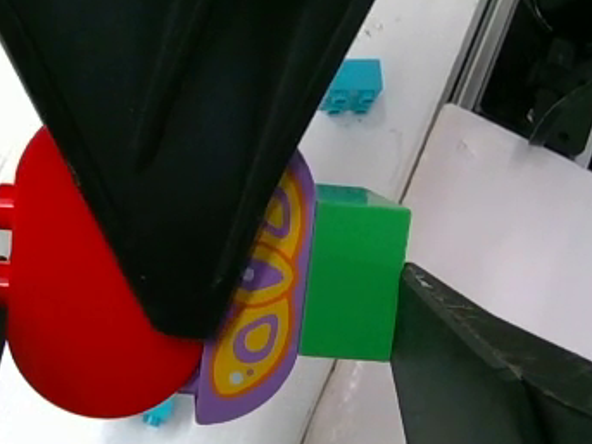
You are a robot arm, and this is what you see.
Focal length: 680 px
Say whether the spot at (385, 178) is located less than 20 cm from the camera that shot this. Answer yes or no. No
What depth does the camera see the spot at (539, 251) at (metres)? About 0.417 m
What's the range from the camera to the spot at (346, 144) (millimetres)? About 417 mm
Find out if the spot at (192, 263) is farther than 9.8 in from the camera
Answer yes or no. No
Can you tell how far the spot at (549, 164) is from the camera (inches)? About 17.0 in
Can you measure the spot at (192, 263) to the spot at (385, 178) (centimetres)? About 30.9 cm
